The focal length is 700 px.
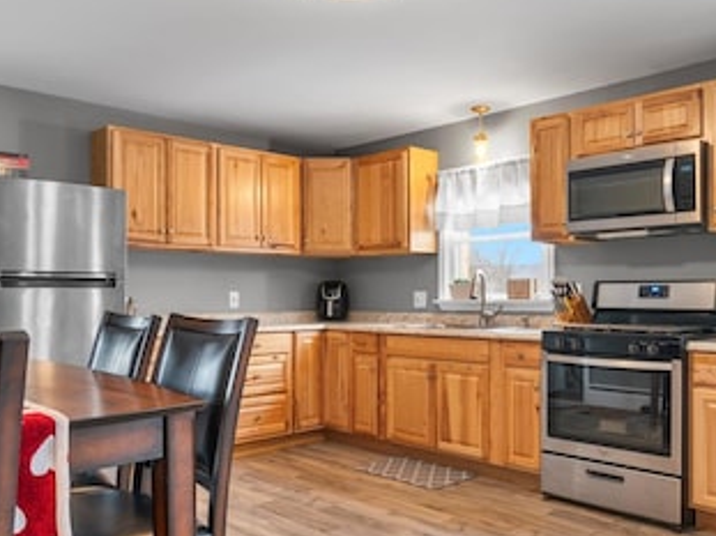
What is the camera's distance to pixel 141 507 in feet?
5.27

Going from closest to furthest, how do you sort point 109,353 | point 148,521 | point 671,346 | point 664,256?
point 148,521
point 109,353
point 671,346
point 664,256

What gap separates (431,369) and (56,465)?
337 centimetres

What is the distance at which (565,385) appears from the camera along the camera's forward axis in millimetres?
3673

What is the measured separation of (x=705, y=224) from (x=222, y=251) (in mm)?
3186

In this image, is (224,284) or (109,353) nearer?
(109,353)

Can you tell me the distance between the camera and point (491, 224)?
4851mm

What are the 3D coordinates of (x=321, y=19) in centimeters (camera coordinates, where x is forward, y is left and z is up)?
(335, 16, 116)

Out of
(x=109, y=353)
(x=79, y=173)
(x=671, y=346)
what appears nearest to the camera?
(x=109, y=353)

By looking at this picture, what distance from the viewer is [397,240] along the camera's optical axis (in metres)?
5.16

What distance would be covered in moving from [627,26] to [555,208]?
1.11 meters

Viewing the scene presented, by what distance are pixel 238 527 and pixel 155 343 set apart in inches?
58.8

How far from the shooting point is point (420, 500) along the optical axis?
3714 mm

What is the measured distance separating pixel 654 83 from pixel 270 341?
2951mm

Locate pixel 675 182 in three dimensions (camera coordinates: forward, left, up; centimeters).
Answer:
(351, -162, 43)

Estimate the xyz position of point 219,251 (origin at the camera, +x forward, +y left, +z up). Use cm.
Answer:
(510, 99, 10)

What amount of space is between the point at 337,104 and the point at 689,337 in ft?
8.78

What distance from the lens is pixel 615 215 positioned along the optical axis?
3.76m

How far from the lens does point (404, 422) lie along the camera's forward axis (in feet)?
15.0

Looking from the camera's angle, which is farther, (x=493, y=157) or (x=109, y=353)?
(x=493, y=157)

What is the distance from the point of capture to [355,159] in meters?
5.46

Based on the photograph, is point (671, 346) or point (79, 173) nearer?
point (671, 346)

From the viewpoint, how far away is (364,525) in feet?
10.8
